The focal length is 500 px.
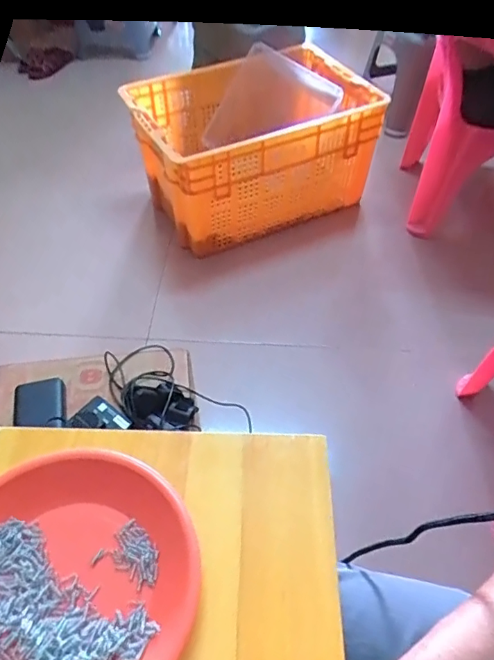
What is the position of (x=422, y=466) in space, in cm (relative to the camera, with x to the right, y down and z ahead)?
(36.4, 28.2, 103.6)

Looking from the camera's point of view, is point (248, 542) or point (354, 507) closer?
point (248, 542)

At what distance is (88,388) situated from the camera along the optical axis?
806 millimetres

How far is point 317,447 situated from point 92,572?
207mm

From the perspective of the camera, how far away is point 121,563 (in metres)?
0.384

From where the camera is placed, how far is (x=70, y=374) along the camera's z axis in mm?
812

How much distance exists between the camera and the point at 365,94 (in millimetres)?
1431

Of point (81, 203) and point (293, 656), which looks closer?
point (293, 656)

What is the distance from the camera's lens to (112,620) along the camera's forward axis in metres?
0.356

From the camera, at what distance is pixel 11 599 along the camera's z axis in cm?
36.4

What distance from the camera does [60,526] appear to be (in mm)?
399

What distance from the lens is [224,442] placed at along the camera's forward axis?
17.65 inches

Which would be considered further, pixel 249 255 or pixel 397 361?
pixel 249 255

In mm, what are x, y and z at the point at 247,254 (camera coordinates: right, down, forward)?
(1, -209, 1388)

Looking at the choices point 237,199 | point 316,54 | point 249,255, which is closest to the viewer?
point 237,199

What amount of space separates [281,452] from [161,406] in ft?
1.111

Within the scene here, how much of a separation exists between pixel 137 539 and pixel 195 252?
1.004 meters

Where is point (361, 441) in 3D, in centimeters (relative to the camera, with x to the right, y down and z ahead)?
(24.6, 23.8, 107.2)

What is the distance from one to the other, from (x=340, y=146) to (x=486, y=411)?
28.61 inches

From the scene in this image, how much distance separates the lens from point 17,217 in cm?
145.4

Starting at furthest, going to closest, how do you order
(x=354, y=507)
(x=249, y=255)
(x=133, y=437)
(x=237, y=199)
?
(x=249, y=255) > (x=237, y=199) > (x=354, y=507) > (x=133, y=437)

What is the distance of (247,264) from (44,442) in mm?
998

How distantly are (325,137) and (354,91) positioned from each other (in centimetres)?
32.9
